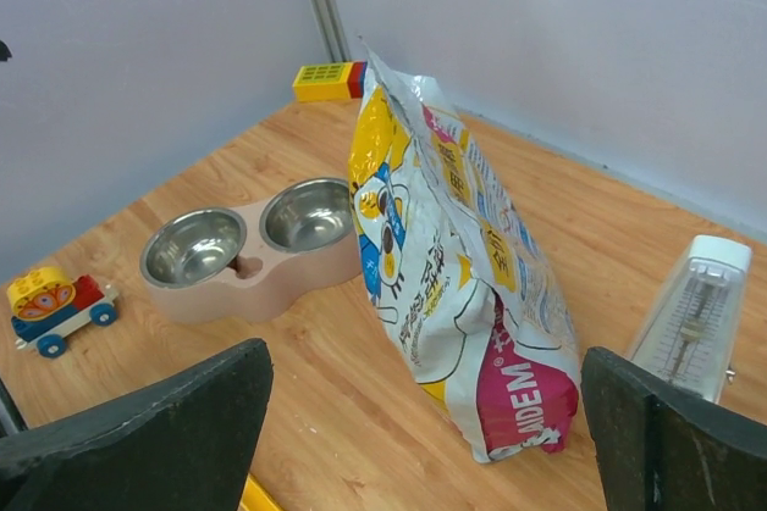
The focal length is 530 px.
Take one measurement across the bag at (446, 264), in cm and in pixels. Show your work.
Real span ≈ 34.7 cm
Edges: (359, 117), (558, 450)
Span in the image = sqrt((558 - 359)^2 + (450 - 117)^2) = 388 px
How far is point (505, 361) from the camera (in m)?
0.352
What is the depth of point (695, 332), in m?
0.390
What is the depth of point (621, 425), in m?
0.112
